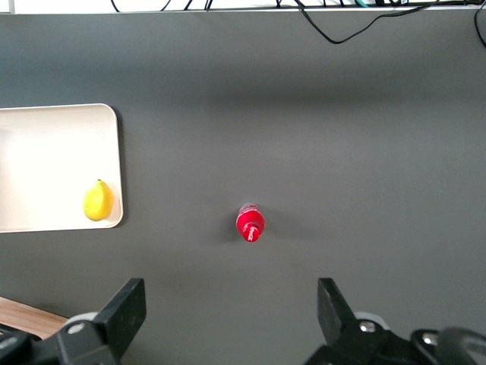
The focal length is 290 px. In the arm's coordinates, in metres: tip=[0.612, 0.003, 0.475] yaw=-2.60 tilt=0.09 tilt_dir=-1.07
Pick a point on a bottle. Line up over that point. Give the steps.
Bottle: pixel (250, 220)
Spot straight below the gripper: (242, 199)
Gap right in the picture ~ 0.015 m
Gap up in the picture ~ -0.020 m
Picture right, in the arm's axes = (cos(yaw), sin(yaw)) = (cos(-2.60), sin(-2.60)) = (-0.857, -0.516)
Picture up, in the arm's axes = (-sin(yaw), cos(yaw)) = (0.516, -0.857)
Move = gap right * picture right + gap up * picture up = 0.015 * (-0.857, -0.516) + (-0.020) * (0.516, -0.857) = (-0.023, 0.009) m
New position = tip + move = (0.612, 0.003) + (-0.023, 0.009) = (0.589, 0.012) m
Distance to move = sqrt((-0.023)**2 + 0.009**2) = 0.025 m
Lined up already (within 0.02 m)? 0.025 >= 0.02, so no
